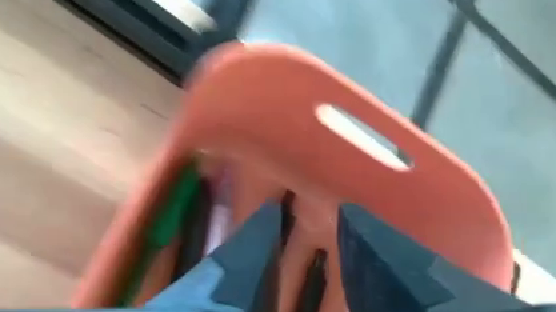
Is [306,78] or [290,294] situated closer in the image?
[306,78]

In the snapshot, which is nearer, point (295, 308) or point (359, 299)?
point (359, 299)

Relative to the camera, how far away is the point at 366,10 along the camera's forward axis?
1421mm

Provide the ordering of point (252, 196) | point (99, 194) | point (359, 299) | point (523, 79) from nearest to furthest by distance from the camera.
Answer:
point (359, 299) → point (99, 194) → point (252, 196) → point (523, 79)

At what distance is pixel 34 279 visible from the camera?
0.568ft

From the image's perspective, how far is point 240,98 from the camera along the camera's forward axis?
0.18m

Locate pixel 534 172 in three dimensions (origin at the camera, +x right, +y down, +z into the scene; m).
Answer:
(0.976, 0.063, 1.647)

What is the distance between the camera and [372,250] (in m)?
0.08

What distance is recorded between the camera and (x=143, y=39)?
0.663 feet

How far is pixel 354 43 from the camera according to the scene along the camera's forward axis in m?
1.36

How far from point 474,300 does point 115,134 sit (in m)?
0.17

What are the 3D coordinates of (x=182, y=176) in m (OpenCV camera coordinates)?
(-0.044, 0.009, 0.199)

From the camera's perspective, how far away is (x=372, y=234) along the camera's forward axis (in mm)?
85

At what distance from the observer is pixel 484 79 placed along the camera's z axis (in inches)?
64.11

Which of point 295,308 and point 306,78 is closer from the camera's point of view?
point 306,78

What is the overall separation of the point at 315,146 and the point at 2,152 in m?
0.13

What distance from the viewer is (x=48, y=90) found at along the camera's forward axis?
0.617ft

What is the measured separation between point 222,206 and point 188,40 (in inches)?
3.17

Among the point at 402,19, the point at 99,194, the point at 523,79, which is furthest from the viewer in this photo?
the point at 523,79

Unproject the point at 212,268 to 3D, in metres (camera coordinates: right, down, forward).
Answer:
(-0.011, 0.018, 0.070)

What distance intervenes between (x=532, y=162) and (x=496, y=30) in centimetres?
54.2

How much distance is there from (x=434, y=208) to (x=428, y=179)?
21 millimetres

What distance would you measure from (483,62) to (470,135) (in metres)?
0.33
